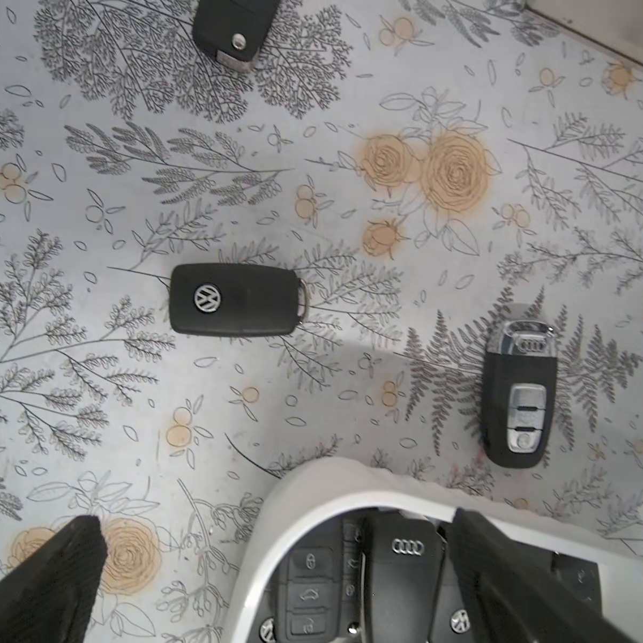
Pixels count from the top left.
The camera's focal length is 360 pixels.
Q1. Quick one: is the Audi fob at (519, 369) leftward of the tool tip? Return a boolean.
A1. false

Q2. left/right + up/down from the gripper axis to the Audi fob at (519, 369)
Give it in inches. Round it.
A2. 5 inches right; 1 inch down

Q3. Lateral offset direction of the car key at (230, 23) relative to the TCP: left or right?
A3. left

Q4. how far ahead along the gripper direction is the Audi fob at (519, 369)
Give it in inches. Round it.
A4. 4 inches

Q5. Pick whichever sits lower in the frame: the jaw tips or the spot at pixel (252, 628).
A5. the spot at pixel (252, 628)

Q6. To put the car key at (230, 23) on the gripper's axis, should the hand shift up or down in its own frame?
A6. up

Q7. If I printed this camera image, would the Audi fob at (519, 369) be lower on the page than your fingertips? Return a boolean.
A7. false

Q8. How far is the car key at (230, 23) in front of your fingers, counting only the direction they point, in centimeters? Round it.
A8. 15 centimeters

